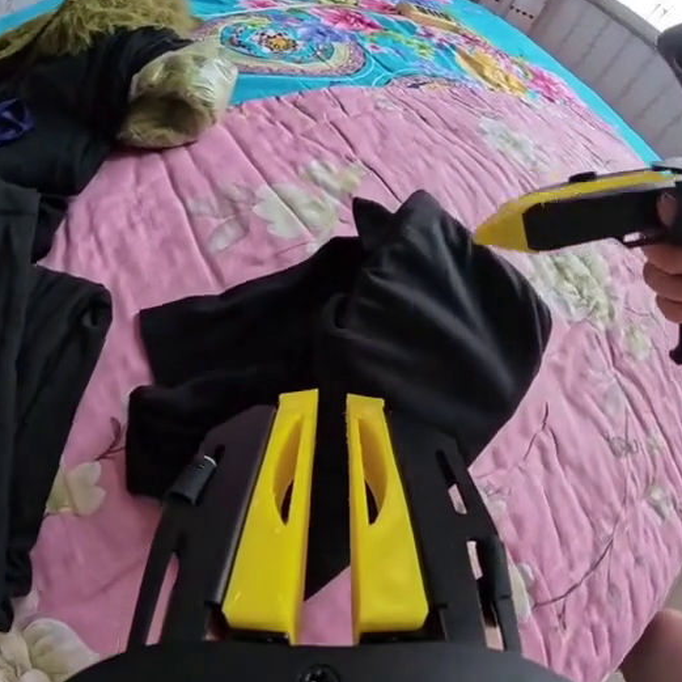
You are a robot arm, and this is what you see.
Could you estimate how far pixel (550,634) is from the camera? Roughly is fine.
approx. 25 cm
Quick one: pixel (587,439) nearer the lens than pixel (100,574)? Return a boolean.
false
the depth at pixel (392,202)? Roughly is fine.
approx. 43 cm
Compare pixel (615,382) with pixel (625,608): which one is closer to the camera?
pixel (625,608)
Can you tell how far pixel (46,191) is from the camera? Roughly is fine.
approx. 28 cm
